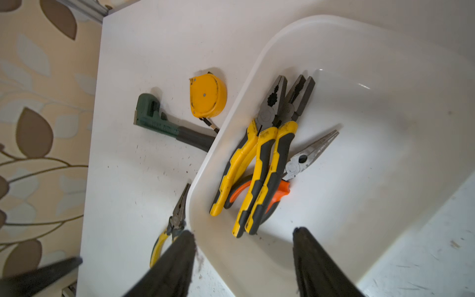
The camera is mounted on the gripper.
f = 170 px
- How far does the yellow-handled pliers seen at <175, 227> sit from the gripper fingertips?
A) 0.22 m
B) 0.12 m
- A
